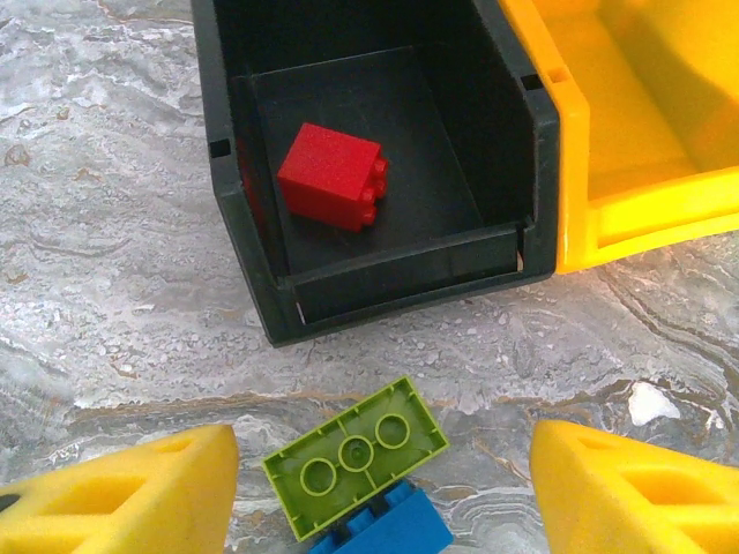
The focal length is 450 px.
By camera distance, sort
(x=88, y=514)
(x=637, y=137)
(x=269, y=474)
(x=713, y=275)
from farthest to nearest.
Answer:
(x=637, y=137) > (x=713, y=275) > (x=269, y=474) > (x=88, y=514)

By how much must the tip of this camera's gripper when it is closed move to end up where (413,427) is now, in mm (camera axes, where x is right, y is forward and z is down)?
(14, 82, 23)

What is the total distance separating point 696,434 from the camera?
0.192 meters

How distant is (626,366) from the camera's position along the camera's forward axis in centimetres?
20.3

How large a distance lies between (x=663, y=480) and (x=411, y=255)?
0.115 m

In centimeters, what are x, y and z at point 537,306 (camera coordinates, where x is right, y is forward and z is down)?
(7.7, 21.3, 1.4)

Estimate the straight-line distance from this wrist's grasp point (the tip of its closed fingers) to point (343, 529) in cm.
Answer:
8.7

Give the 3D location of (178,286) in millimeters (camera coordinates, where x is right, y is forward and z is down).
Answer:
(-95, 217, 4)

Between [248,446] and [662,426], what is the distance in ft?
0.581

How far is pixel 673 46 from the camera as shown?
0.235 metres

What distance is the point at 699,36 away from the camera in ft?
0.729

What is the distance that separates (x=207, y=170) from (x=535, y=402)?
0.200m

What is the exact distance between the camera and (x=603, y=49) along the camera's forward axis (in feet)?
0.889

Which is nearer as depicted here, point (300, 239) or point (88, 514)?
point (88, 514)

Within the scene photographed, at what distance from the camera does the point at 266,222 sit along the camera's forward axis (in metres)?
0.179

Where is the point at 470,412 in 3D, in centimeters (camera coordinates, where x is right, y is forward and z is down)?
(4.1, 19.5, 5.8)

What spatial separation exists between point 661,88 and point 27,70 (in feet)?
1.209

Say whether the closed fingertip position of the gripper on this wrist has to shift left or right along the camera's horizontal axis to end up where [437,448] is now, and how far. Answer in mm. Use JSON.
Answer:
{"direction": "right", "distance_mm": 22}

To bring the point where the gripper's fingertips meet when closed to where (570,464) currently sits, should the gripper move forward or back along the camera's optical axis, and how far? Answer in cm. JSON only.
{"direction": "back", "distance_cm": 1.8}

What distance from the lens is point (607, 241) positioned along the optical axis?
0.185m

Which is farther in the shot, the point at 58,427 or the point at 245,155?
the point at 58,427

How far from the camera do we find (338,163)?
203 millimetres

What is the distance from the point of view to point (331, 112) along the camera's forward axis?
0.254 metres

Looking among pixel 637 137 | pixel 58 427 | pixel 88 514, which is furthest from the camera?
pixel 637 137

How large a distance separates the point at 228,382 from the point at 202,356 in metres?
0.018

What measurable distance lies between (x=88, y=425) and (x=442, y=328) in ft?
0.527

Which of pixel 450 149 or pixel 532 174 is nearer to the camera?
pixel 532 174
